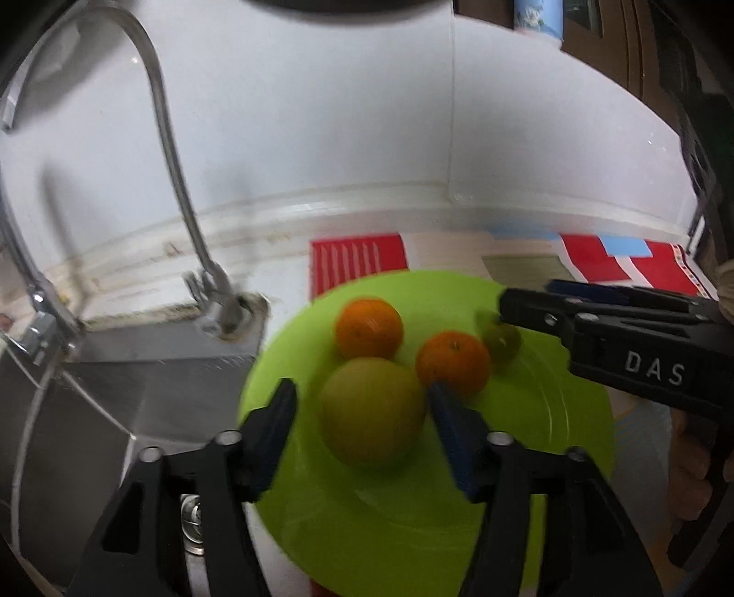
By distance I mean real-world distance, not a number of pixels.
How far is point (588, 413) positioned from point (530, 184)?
259 mm

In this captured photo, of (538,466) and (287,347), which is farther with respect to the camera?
(287,347)

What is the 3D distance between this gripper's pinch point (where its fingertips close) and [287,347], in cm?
6.1

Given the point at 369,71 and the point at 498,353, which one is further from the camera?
the point at 369,71

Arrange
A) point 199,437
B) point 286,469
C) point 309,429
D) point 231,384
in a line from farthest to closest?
1. point 231,384
2. point 199,437
3. point 309,429
4. point 286,469

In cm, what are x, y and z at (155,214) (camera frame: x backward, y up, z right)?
(-23.8, 10.9, -23.3)

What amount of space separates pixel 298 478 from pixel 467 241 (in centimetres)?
26.0

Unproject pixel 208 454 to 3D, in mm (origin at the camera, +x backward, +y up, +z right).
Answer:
(-61, -39, -43)

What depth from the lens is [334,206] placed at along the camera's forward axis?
0.261 metres

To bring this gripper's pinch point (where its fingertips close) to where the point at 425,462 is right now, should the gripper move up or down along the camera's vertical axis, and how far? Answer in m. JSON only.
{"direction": "down", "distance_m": 0.043}

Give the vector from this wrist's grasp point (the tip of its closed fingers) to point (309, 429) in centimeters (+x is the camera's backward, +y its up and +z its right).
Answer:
(-0.7, -2.7, -2.8)

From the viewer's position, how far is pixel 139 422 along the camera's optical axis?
0.165 m

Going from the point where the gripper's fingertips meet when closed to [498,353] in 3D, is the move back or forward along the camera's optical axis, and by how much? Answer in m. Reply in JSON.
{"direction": "forward", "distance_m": 0.026}

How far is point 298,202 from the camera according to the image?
0.852ft

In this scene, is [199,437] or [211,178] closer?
[199,437]

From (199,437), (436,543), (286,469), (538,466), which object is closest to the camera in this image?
(538,466)

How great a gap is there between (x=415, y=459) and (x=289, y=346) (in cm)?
9.8

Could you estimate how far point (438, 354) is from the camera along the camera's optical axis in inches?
5.51

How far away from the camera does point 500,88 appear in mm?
187

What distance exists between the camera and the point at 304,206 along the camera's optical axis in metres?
0.260

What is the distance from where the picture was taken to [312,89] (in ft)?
0.609

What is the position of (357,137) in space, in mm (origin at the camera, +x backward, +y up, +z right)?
(-223, 160, -6)

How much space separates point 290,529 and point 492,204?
327 millimetres

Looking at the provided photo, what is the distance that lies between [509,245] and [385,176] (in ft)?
0.492

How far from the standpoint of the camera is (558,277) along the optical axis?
0.788ft

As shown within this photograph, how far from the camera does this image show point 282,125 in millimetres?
206

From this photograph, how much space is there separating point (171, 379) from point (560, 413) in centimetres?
29.1
